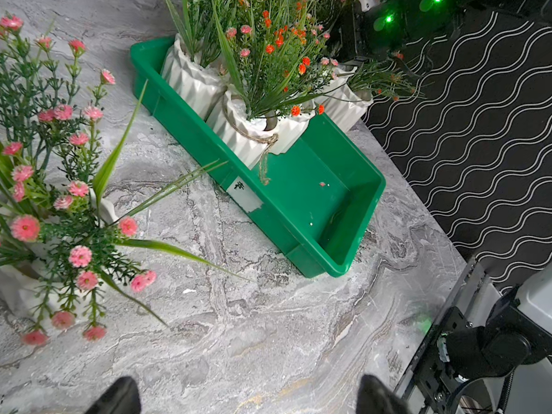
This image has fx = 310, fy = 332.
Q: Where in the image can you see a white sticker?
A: (245, 193)
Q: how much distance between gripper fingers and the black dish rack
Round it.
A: No black dish rack in view, so I can't say.
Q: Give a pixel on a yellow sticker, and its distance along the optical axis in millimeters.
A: I can't spot any yellow sticker.
